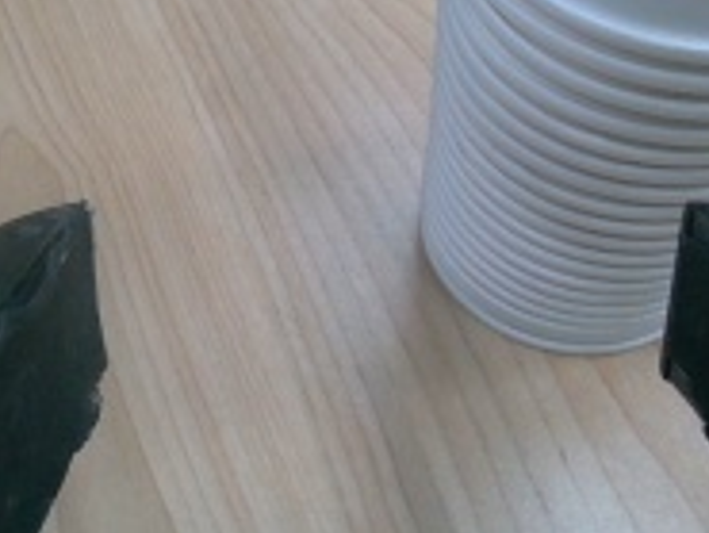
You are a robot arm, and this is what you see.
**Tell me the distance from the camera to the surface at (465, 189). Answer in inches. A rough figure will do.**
6

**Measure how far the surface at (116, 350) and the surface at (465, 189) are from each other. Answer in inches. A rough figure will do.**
4

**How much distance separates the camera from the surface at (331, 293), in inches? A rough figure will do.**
8

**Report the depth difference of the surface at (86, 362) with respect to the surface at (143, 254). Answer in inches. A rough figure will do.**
-5

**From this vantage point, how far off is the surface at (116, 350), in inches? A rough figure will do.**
8

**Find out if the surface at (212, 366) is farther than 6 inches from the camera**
yep

